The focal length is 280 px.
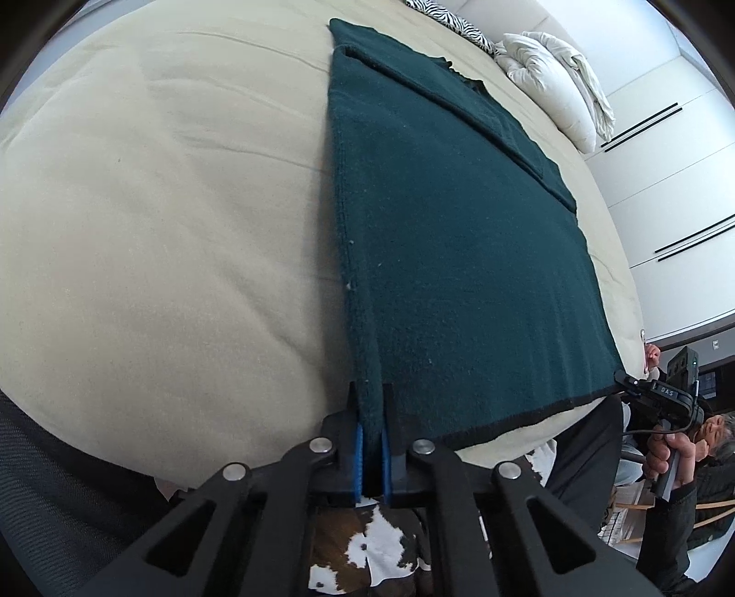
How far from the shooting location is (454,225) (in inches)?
6.35

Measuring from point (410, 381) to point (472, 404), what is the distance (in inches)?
1.60

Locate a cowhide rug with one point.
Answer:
(367, 551)

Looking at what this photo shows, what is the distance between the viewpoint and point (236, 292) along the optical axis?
0.346 feet

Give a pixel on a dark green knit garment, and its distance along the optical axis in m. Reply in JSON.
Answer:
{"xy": [454, 256], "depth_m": 0.153}

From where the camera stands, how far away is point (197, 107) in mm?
109

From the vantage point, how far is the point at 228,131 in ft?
0.385

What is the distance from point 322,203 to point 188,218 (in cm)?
6.8

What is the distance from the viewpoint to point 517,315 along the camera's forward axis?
0.167m

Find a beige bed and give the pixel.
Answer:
(161, 229)

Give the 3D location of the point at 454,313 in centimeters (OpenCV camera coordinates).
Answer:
(4.5, 0.0, 14.2)

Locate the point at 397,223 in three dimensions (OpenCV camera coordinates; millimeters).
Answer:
(15, -48, 142)

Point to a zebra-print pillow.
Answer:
[450,16]

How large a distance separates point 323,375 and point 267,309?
0.119ft

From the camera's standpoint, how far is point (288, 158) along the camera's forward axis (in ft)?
0.433

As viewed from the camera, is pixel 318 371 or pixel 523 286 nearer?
pixel 318 371

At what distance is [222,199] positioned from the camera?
0.111 metres

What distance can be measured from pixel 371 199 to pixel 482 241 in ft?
0.265

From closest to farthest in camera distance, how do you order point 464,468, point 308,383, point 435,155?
point 464,468 → point 308,383 → point 435,155

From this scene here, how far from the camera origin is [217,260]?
103mm

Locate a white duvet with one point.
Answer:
(560, 77)

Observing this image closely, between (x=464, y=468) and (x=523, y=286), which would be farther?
(x=523, y=286)
